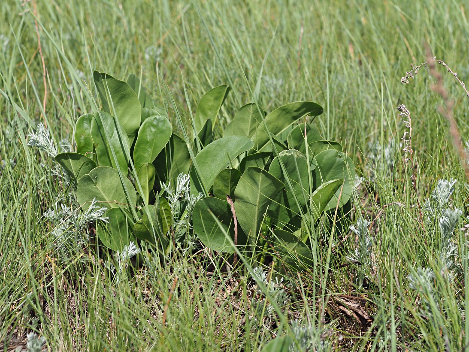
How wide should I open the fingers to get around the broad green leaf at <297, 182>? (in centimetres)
6 centimetres
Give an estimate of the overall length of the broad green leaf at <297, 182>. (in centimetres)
10 centimetres
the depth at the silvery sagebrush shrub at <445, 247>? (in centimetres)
85 centimetres
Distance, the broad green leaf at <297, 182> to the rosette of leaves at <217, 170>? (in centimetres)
12 centimetres
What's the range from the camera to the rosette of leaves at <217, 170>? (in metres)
0.93 metres
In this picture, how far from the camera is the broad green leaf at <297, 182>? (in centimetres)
90 centimetres
